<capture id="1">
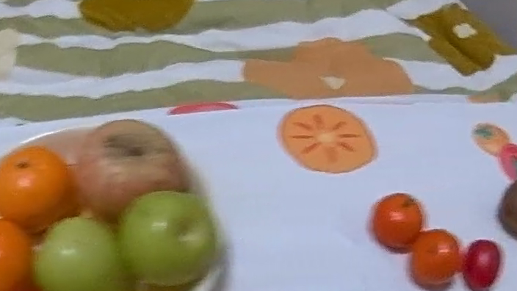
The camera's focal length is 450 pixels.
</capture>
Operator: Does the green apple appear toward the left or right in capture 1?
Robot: Left.
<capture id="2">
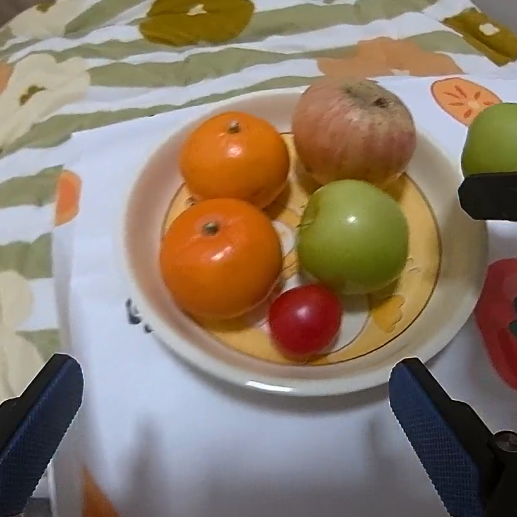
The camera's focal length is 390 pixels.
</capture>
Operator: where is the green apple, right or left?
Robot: Right.
